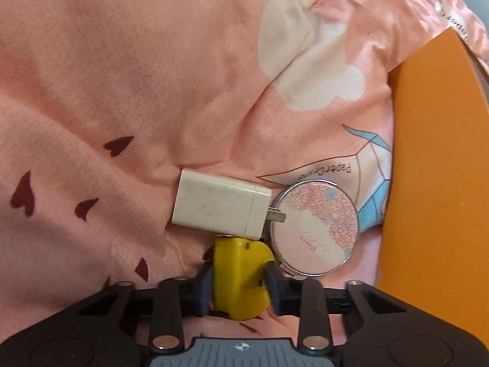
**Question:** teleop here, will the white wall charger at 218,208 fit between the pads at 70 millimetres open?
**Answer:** yes

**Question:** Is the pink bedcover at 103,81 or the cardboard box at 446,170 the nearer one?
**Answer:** The nearer one is the pink bedcover.

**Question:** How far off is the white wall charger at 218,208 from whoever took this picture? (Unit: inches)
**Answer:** That's 5.8 inches.

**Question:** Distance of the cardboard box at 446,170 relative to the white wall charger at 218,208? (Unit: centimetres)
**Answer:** approx 16.6 centimetres

